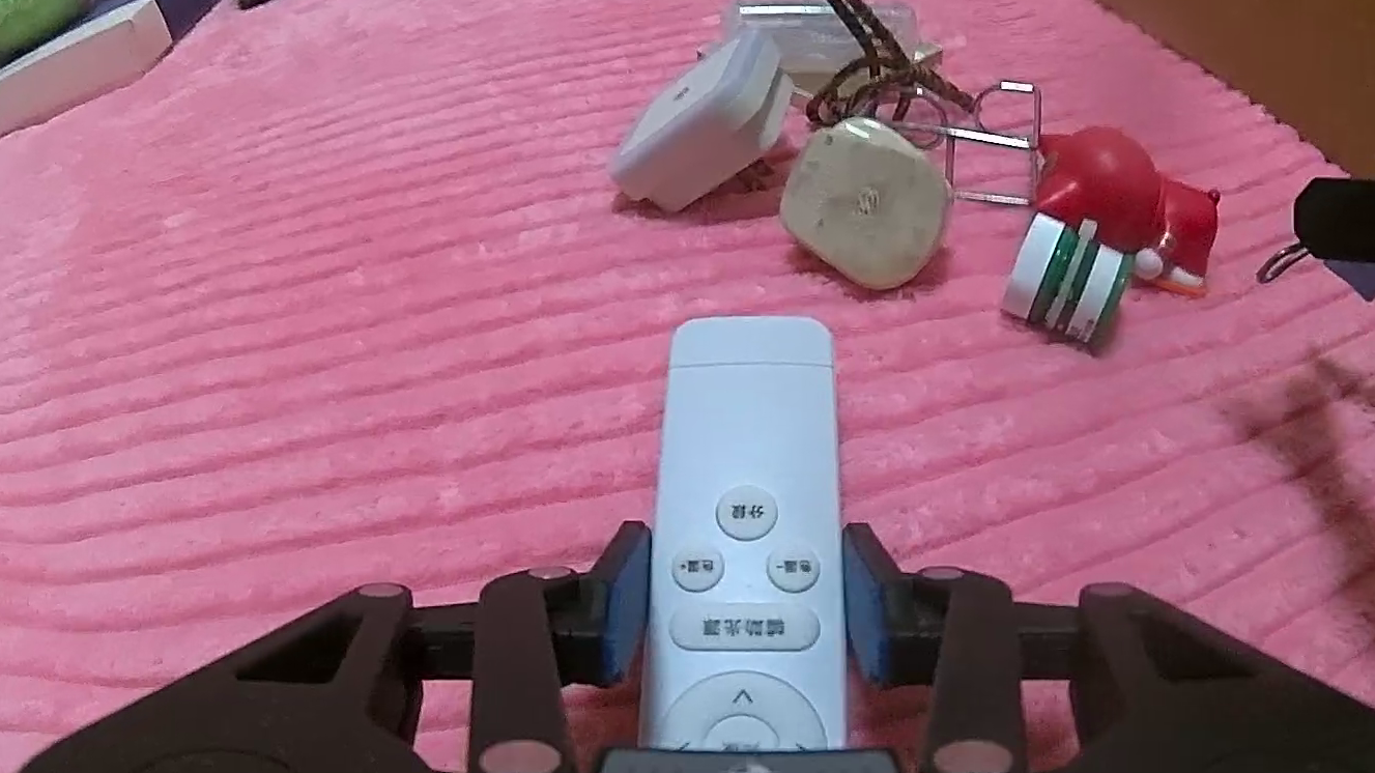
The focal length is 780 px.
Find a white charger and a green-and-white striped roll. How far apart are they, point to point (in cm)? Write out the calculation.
White charger: pixel (696, 125), depth ~ 24.0 cm
Green-and-white striped roll: pixel (1064, 281), depth ~ 20.3 cm
Offset in the image plane ~ 11.7 cm
Depth offset = 24.0 - 20.3 = 3.7 cm
Straight-line distance = sqrt(offset in the image plane**2 + depth offset**2) = sqrt(11.7**2 + 3.7**2) = 12.3 cm
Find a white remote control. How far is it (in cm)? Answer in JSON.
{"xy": [745, 514], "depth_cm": 14.6}
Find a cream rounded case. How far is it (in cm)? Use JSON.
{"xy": [864, 203], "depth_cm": 22.5}
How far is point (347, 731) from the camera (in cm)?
6.0
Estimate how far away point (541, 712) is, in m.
0.070
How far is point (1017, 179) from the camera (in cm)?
27.8
